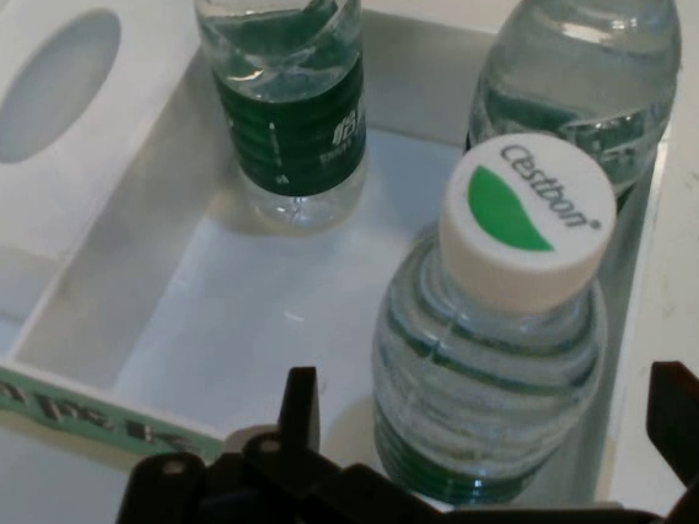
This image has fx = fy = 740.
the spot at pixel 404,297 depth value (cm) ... 17.7
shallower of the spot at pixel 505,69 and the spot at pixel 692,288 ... spot at pixel 505,69
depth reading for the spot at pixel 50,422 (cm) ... 31.2
